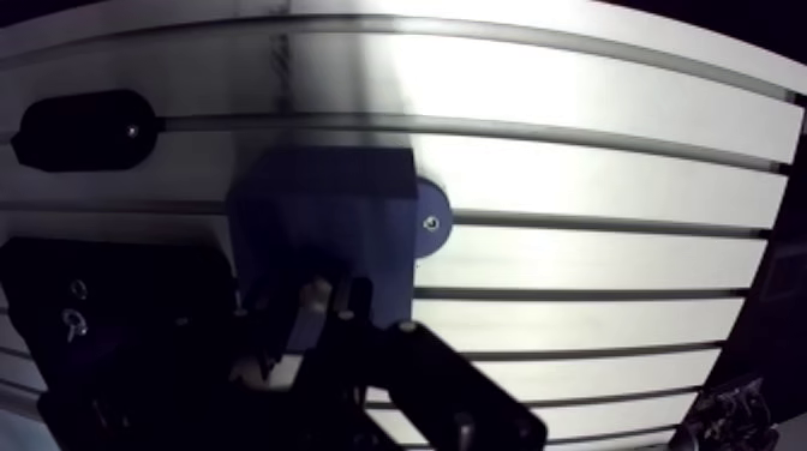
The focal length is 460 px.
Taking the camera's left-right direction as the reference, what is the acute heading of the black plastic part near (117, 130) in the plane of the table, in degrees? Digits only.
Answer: 4
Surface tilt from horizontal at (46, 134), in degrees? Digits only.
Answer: 9
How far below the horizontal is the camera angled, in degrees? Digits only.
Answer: 64
